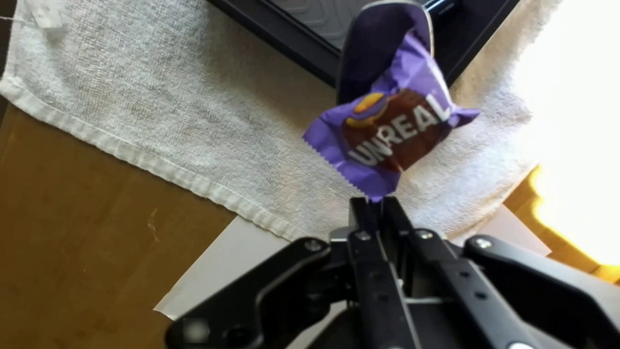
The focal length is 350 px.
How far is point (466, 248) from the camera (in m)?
0.12
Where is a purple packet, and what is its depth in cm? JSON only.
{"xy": [375, 134], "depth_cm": 13.3}
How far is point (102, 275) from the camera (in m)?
0.32
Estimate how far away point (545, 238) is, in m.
0.30
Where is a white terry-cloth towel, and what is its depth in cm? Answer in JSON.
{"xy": [151, 78], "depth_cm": 24.5}
